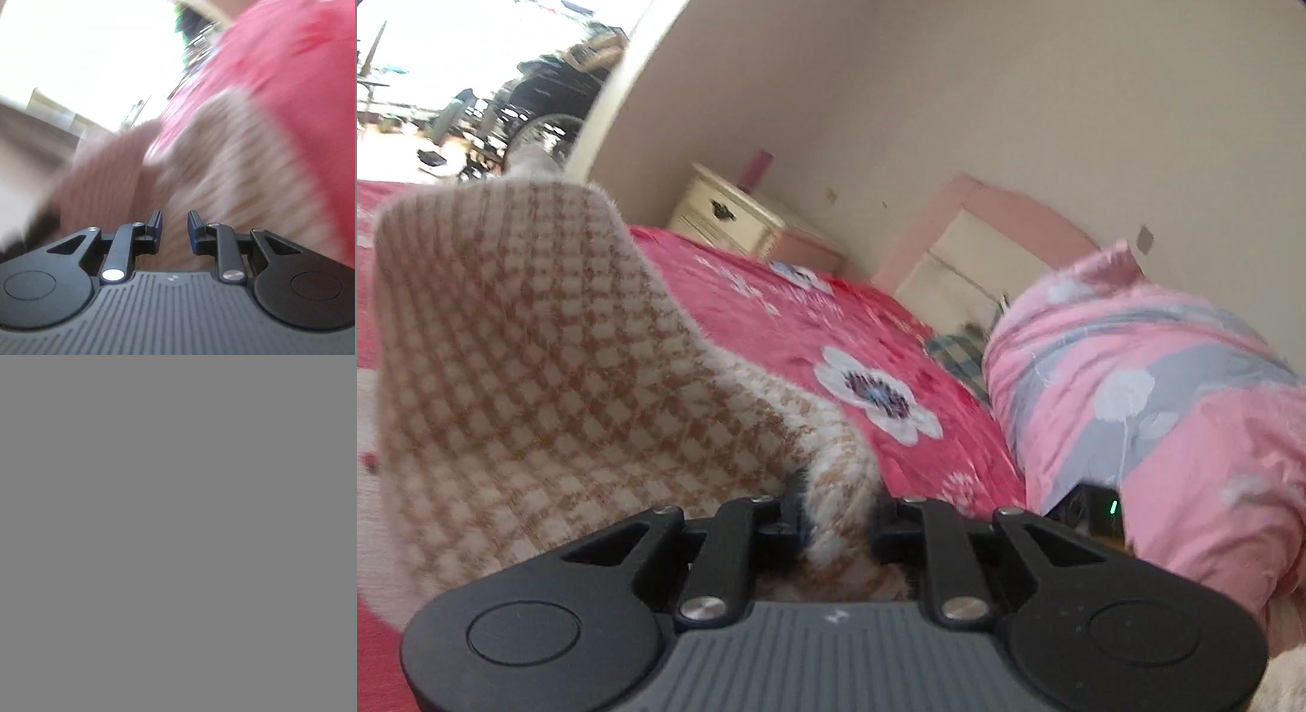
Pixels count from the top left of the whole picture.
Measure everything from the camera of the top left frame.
(1) Find the distance between the point at <43, 170> and the camera. [m] Number only.
Solution: 1.6
(2) Is the point at <153, 25> farther from the camera than the red blanket near <320, 109>, or is it the other way around?
Solution: point at <153, 25>
(3) Measure the straight-line distance from the red blanket near <320, 109> to the point at <153, 25>. [m] Number only.
Solution: 3.3
(4) Can you tell how far the point at <1, 132> is from the camera? [m] Number only.
Solution: 1.4
